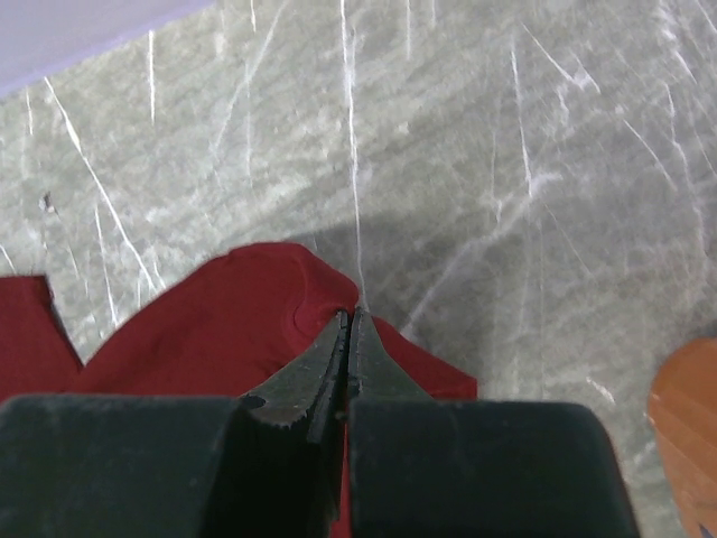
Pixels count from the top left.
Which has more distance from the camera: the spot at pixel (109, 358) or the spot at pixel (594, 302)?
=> spot at pixel (109, 358)
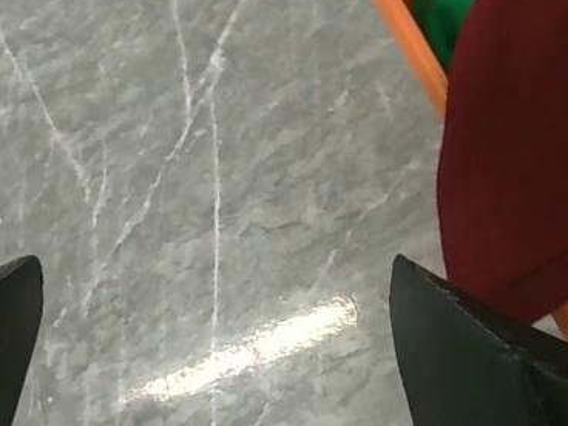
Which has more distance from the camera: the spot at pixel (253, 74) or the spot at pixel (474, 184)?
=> spot at pixel (253, 74)
